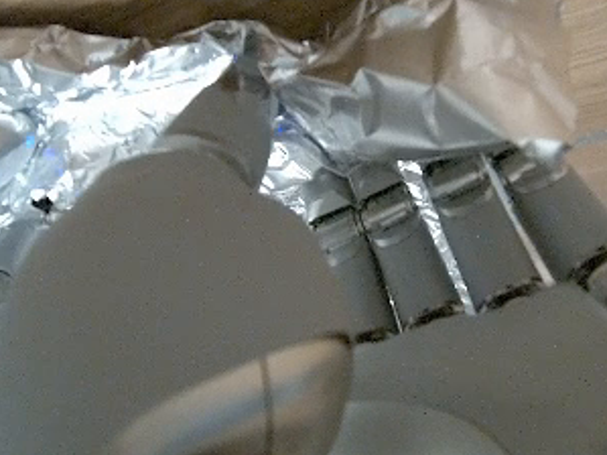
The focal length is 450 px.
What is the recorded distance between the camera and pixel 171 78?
133 mm

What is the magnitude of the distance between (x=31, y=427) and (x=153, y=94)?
0.107m

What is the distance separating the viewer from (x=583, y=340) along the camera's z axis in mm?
58

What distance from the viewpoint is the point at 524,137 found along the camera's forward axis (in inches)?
4.01

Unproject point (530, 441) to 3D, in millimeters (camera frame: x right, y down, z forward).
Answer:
(27, 23, 52)

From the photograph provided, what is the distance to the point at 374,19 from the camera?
0.360ft

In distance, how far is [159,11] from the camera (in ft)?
0.412

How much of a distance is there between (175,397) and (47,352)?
16 millimetres

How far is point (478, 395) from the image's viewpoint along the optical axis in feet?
0.187

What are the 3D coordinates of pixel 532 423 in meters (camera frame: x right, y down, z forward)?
(0.028, 0.022, 0.053)

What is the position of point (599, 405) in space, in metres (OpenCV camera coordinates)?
(0.036, 0.020, 0.052)

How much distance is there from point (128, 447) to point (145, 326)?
1.1 centimetres

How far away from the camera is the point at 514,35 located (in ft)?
0.334

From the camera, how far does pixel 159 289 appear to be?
55 millimetres

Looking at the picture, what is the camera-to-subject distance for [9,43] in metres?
0.127
